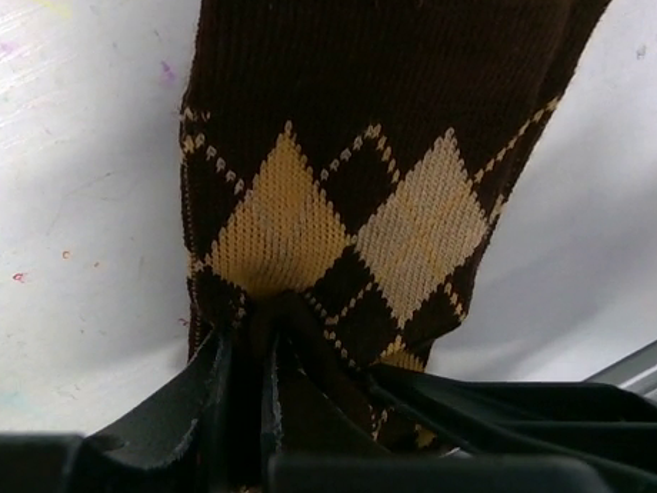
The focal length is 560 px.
Question: Figure out whether the spot at column 590, row 386 or the spot at column 290, row 182 is nearer the camera.
Answer: spot at column 290, row 182

Question: Okay, the spot at column 479, row 282 versus the spot at column 607, row 452: which one's closer to the camera?
Answer: spot at column 607, row 452

Question: What depth does the camera see the spot at column 552, row 377 at (metres)? Leave out the unit.
Answer: 0.23

